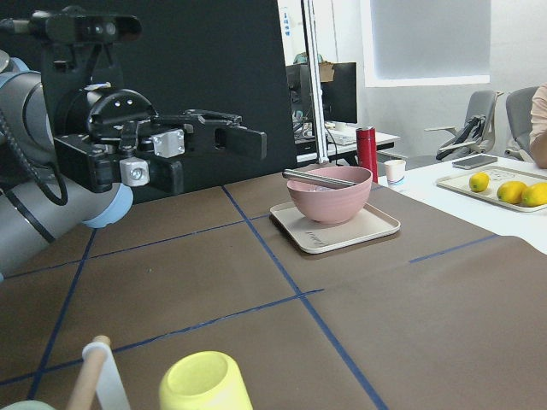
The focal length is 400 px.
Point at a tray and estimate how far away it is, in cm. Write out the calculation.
Position in the image: (371, 224)
Edges: (283, 227), (396, 230)
Span in the image = sqrt((396 - 283)^2 + (230 - 227)^2) = 113 px
Physical span: about 25.7 cm
Depth = focal length * physical span / span in the image = 400 * 25.7 / 113 = 91.0 cm
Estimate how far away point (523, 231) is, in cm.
95.0
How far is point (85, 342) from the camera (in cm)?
61.0
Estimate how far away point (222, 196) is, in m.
1.24
